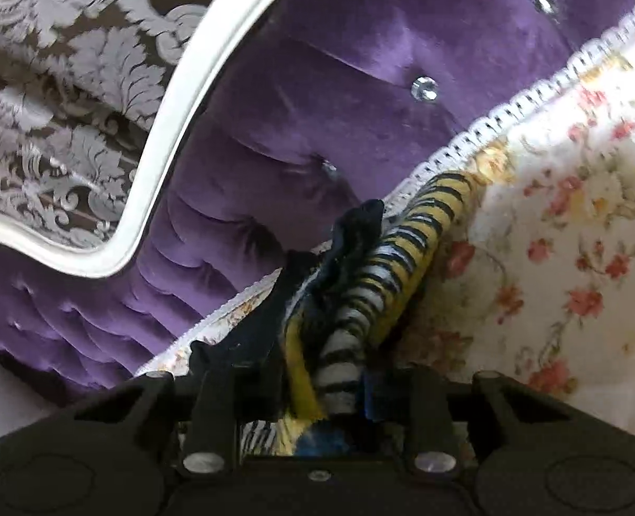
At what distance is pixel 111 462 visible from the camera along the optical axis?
0.052 meters

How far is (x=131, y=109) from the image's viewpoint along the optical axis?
0.340m

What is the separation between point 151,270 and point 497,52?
1.408ft

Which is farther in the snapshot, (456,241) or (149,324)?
(149,324)

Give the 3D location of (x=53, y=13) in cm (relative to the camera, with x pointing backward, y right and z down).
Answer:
(-22.7, -22.5, -20.9)

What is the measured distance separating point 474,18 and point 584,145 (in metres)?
0.098

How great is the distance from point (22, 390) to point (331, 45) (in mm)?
774

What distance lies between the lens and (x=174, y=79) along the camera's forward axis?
296mm

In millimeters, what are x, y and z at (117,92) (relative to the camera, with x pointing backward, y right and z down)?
(-321, -194, -161)

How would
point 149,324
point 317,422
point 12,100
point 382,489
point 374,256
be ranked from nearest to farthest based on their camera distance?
point 382,489, point 317,422, point 374,256, point 12,100, point 149,324

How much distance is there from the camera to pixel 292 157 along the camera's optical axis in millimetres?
278

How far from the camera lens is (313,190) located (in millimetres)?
291

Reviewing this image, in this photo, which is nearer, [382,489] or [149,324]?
[382,489]

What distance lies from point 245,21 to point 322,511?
289mm

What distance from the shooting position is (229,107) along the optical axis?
27.5 cm

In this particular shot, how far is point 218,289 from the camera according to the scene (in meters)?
0.418

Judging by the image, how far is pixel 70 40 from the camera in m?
0.257

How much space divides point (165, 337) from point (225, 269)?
22.8 centimetres

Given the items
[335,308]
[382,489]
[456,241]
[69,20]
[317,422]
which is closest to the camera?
[382,489]

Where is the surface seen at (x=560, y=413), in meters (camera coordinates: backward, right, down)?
(-0.065, 0.051, 0.032)

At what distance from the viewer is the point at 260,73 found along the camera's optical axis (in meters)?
0.250

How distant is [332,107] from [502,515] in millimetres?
244

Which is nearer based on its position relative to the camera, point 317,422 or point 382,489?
point 382,489
